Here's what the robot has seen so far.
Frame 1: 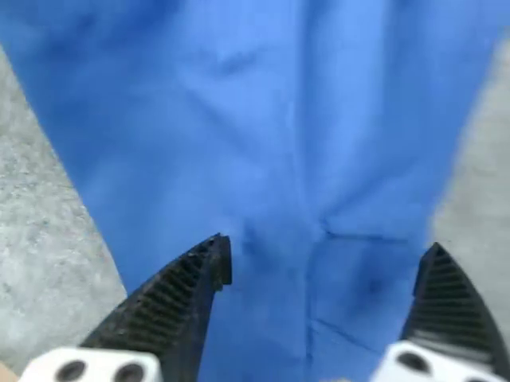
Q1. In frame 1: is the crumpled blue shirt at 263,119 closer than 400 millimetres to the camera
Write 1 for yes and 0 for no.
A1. 1

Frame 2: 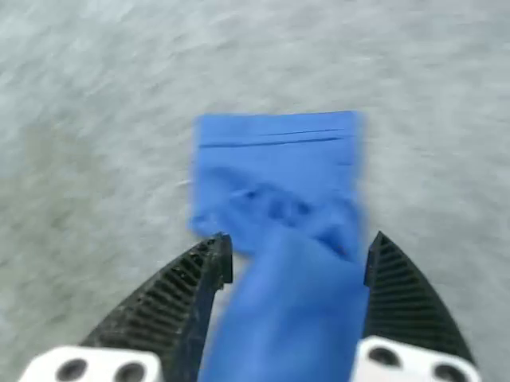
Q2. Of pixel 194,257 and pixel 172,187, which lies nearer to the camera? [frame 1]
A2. pixel 194,257

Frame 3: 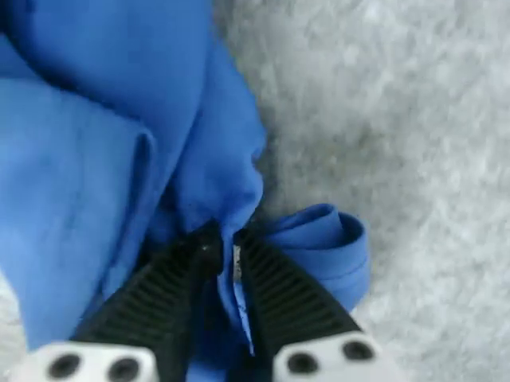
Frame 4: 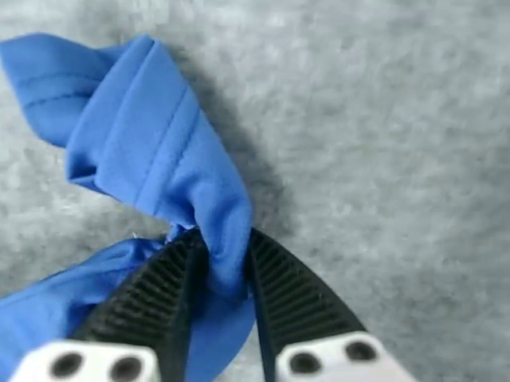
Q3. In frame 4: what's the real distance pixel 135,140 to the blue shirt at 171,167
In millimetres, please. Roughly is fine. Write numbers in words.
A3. twelve millimetres

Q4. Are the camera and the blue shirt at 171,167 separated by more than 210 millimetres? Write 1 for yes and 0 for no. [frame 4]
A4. 0

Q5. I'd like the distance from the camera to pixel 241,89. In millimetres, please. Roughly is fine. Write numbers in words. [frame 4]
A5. one hundred fourteen millimetres

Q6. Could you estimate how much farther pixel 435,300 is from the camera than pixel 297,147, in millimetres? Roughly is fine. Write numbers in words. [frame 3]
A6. forty-seven millimetres

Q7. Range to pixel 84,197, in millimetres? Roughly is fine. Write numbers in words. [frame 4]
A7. one hundred twenty-eight millimetres

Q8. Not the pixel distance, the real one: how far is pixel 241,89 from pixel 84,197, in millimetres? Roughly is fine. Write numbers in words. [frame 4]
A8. sixty-seven millimetres

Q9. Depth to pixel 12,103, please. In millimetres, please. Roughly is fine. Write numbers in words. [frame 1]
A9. one hundred fifty-three millimetres

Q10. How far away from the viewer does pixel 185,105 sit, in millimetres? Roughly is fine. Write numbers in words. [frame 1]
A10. one hundred fifty-three millimetres

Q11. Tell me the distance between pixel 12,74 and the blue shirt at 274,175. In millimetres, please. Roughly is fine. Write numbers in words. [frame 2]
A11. one hundred sixty-five millimetres

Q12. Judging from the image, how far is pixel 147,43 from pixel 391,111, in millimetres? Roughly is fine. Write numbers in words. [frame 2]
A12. one hundred fifty-two millimetres

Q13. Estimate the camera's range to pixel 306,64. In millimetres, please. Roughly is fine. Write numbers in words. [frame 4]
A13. one hundred ten millimetres

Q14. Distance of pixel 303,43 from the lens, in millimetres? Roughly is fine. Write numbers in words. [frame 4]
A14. one hundred eight millimetres

